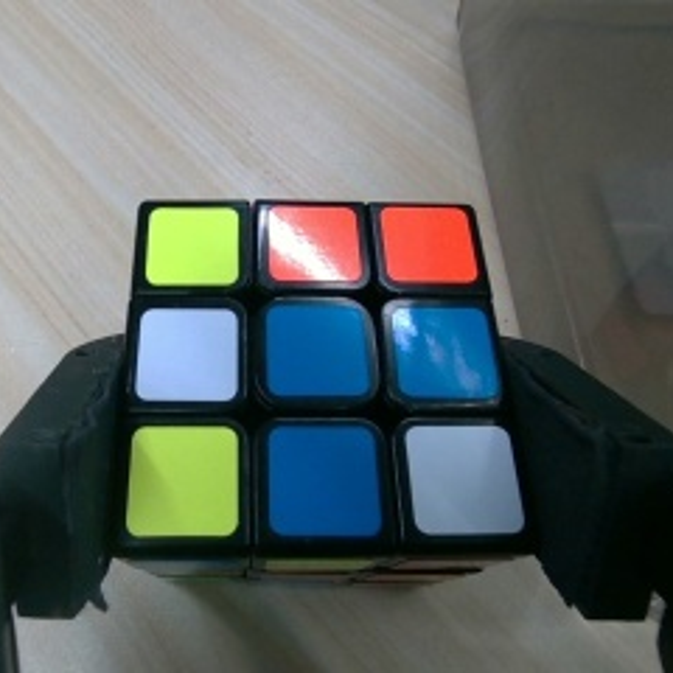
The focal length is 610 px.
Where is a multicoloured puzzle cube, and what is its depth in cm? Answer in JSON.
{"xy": [321, 455], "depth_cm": 8.2}
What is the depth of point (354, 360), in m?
0.088
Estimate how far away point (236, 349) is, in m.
0.089
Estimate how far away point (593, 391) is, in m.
0.079
